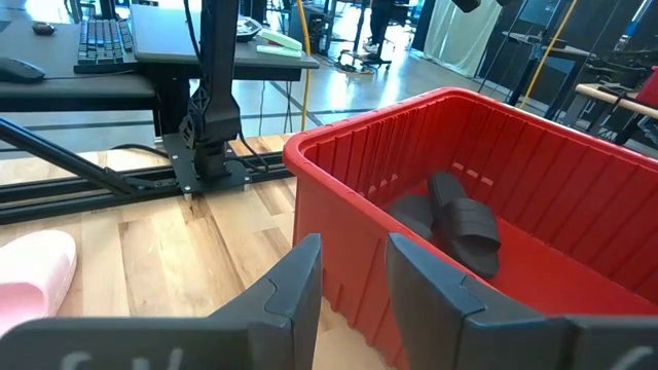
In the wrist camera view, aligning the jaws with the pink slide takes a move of 34.3cm left and 15.3cm down.
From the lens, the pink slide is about 37.7cm away.
